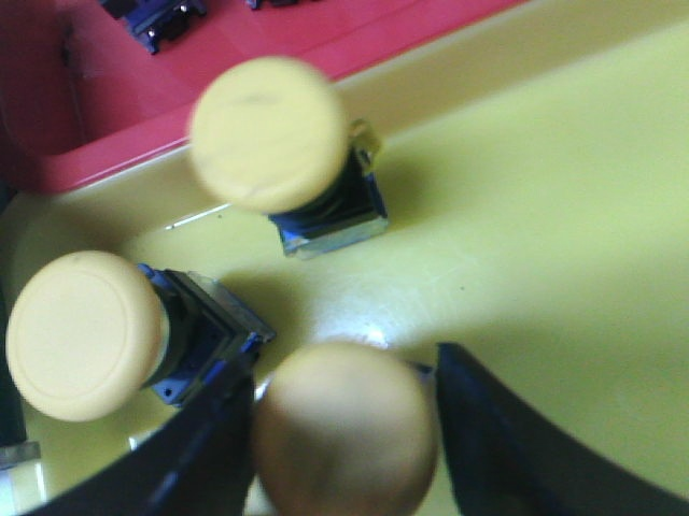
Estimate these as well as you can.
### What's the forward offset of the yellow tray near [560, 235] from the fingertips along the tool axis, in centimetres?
The remaining forward travel before the fingers are even with the yellow tray near [560, 235] is 7.0 cm.

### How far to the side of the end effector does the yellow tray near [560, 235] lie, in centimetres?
Laterally, the yellow tray near [560, 235] lies away from the gripper tips by 6.9 cm to the right.

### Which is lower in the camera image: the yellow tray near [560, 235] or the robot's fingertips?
In the camera image, the robot's fingertips appear lower than the yellow tray near [560, 235].

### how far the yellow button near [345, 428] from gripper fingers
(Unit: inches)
Measured at the fingertips, my distance to the yellow button near [345, 428] is 0.9 in.

